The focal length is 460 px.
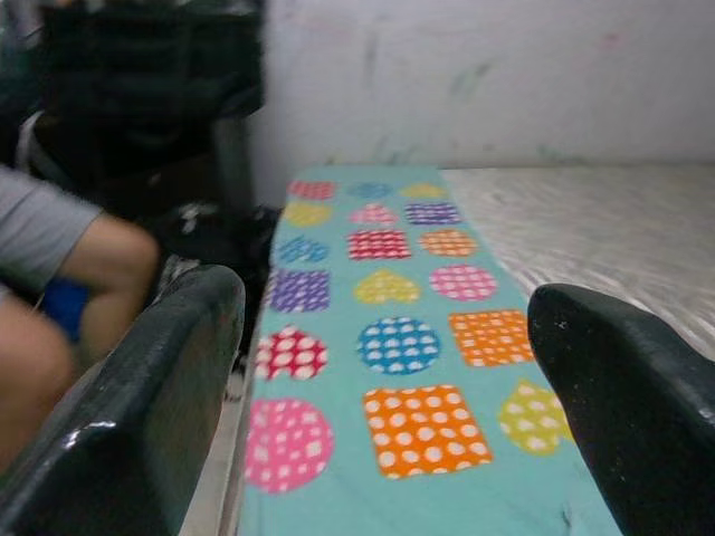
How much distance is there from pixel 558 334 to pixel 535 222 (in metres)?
1.056

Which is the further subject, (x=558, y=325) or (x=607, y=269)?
(x=607, y=269)

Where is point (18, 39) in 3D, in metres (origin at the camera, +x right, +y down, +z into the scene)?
(-0.800, -0.527, 1.080)

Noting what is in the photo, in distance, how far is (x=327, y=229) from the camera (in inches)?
40.17

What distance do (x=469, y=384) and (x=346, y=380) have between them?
0.164m

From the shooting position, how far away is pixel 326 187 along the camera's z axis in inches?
49.15

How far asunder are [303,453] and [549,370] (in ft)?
1.549

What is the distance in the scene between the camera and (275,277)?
849 millimetres

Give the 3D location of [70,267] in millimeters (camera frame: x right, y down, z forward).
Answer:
(-529, 5, 838)

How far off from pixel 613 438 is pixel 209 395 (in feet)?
0.225

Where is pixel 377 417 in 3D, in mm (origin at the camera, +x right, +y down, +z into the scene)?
(21, 187, 563)

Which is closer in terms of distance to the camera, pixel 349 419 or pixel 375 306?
pixel 349 419

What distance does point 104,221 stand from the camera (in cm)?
86.2

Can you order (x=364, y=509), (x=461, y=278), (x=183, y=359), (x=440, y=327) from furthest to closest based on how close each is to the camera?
(x=461, y=278)
(x=440, y=327)
(x=364, y=509)
(x=183, y=359)

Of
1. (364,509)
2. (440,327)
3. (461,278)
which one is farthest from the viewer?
(461,278)

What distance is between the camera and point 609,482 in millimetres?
75

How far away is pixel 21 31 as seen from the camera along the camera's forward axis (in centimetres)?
107.8

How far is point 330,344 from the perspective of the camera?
2.257 ft

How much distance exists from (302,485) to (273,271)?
1.486 ft

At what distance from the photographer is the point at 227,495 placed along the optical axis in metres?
0.506

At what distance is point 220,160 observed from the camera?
1.061 metres

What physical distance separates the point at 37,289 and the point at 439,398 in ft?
2.551

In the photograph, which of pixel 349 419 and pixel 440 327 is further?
pixel 440 327
